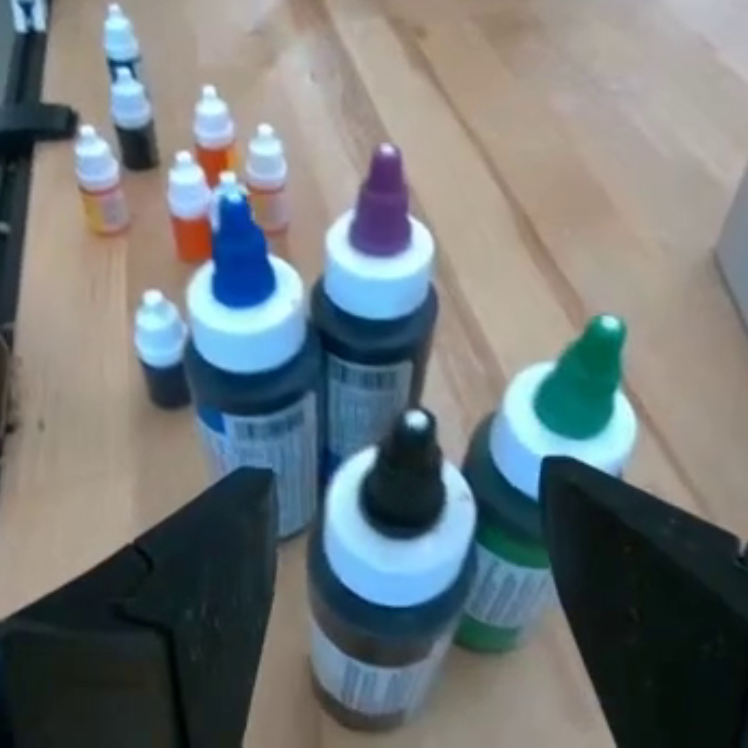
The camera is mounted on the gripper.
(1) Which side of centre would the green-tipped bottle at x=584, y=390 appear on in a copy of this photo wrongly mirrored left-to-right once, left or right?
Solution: Left.
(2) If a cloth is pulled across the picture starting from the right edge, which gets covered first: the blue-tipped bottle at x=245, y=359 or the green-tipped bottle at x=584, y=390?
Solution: The green-tipped bottle.
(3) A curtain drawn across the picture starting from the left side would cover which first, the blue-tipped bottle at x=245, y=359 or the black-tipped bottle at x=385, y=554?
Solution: The blue-tipped bottle.
